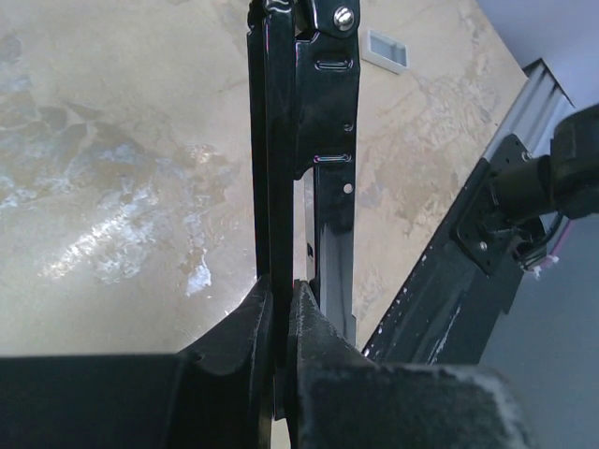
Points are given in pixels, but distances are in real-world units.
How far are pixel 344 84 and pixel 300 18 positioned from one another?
2.1cm

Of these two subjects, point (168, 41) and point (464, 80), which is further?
point (464, 80)

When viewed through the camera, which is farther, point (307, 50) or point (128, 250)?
point (128, 250)

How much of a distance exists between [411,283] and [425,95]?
0.731ft

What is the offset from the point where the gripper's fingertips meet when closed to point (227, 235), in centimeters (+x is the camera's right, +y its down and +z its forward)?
(-5.0, -1.9, 12.5)

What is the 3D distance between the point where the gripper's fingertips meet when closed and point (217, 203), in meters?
0.14

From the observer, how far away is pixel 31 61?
0.23 m

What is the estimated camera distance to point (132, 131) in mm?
256

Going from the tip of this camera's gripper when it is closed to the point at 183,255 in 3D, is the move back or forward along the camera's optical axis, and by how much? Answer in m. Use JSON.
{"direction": "forward", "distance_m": 0.107}

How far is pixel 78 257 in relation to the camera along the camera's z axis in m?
0.22

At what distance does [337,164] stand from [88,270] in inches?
7.48

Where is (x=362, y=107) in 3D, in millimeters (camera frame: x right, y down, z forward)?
(58, -122, 368)

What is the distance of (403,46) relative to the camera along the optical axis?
0.40m

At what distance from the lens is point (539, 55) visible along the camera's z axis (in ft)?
1.84

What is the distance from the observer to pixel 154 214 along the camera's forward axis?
252 millimetres

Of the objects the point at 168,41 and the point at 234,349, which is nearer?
the point at 234,349

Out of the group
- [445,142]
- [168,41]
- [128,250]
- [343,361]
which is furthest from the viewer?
[445,142]

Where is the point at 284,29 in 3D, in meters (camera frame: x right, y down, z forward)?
(-0.005, -0.050, 0.092)

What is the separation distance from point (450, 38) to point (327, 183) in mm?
464

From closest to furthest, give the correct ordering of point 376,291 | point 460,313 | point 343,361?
point 343,361
point 376,291
point 460,313

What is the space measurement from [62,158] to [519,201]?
1.369 feet

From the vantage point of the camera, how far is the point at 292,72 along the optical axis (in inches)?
3.80

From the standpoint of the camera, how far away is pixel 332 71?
0.10 meters

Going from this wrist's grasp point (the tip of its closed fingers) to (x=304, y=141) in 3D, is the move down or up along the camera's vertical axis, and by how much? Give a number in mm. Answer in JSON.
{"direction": "up", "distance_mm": 49}

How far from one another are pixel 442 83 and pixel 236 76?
26.7 cm

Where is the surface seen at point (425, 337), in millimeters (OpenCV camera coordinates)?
(111, 102, 337)

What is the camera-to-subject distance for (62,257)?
0.22 m
